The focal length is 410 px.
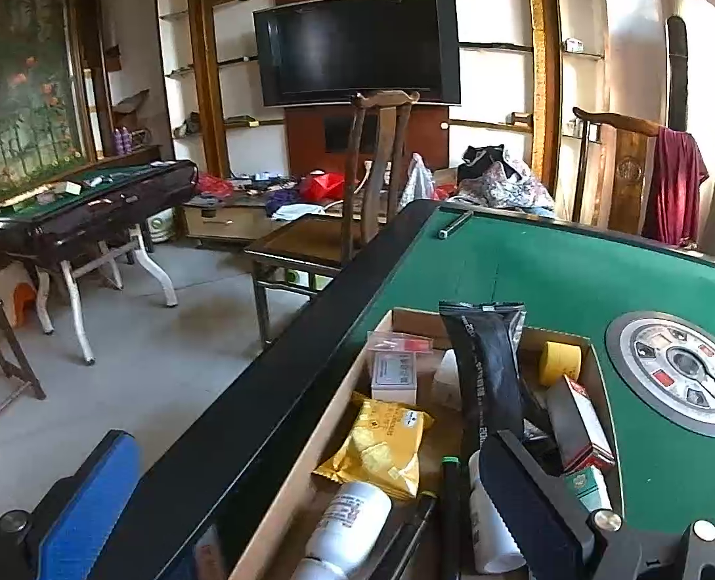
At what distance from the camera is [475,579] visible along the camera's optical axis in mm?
183

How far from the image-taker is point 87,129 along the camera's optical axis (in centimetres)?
248.7

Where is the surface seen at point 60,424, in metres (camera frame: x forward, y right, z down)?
(1.183, -1.138, 0.511)

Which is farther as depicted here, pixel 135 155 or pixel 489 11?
pixel 135 155

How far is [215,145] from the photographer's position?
106.28 inches

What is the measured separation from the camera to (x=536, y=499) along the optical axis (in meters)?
0.073

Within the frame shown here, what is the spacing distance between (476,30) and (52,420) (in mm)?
2833

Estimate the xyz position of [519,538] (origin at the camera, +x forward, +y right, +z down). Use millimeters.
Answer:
(77, 40, 58)

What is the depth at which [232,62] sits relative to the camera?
94.51 inches

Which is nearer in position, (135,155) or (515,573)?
(515,573)

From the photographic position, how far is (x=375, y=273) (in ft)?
1.769

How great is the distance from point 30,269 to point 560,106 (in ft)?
10.627

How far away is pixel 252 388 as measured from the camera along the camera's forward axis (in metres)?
0.342

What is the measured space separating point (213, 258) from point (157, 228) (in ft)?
2.150

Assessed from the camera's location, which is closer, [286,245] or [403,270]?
[403,270]

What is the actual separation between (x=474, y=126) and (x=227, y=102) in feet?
5.601

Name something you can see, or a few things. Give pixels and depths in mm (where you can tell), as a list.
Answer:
- tall black pouch (485, 372): 268 mm
- round silver dial (680, 367)
- white bottle (345, 540): 183 mm
- yellow snack packet (381, 449): 248 mm
- red-and-white carton (578, 422): 245 mm
- shallow cardboard box (276, 520): 200 mm

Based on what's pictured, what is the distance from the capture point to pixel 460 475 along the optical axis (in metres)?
0.236
